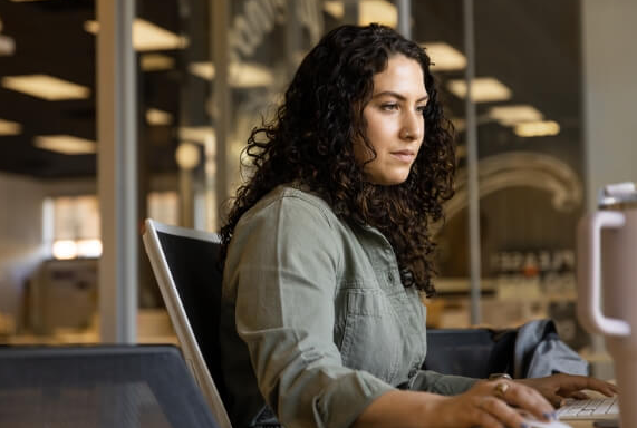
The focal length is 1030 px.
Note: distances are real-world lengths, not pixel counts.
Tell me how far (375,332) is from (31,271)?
1785cm

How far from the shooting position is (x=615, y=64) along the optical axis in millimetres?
4713

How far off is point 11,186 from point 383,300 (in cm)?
1826

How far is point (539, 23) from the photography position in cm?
494

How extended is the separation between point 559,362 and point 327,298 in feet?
3.02

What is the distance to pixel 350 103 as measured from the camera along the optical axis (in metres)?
1.58

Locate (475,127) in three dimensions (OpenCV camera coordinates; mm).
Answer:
(773, -425, 5074)

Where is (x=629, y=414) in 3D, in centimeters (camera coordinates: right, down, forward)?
(27, 17, 90)

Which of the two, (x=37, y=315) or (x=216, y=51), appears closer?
(x=216, y=51)

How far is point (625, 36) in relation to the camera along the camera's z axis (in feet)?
15.3

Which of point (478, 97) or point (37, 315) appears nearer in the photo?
point (478, 97)

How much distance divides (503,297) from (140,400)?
4077 mm

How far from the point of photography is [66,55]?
11098 millimetres

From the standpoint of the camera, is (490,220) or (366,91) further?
(490,220)

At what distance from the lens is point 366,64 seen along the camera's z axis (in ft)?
5.16

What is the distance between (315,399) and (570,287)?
3826 millimetres

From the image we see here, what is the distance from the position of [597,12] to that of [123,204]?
233 centimetres

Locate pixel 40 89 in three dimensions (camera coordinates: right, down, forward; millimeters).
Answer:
(-3461, -1550, 12785)

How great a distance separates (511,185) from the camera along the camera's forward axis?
499cm

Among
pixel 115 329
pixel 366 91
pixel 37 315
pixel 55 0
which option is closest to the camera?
pixel 366 91

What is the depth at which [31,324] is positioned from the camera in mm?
17169

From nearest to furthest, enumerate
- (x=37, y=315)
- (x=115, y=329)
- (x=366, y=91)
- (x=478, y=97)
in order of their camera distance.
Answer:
(x=366, y=91), (x=115, y=329), (x=478, y=97), (x=37, y=315)

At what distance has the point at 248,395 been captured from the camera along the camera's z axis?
5.01 feet
